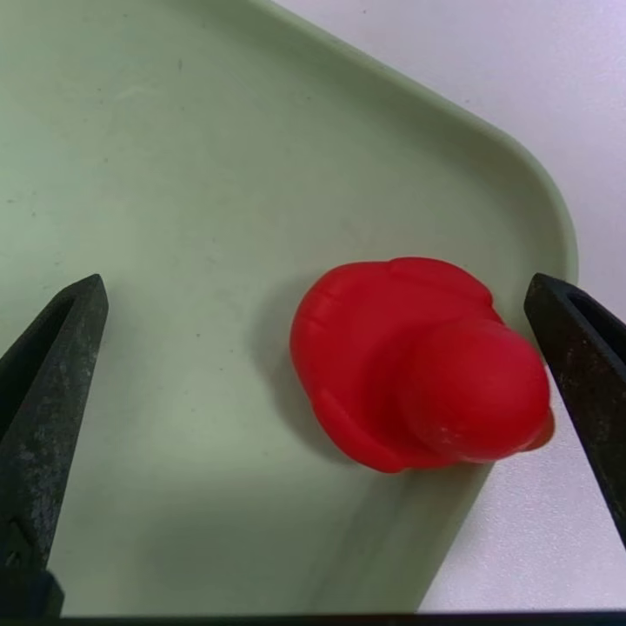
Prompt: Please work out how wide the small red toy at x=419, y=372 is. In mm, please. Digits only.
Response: 46

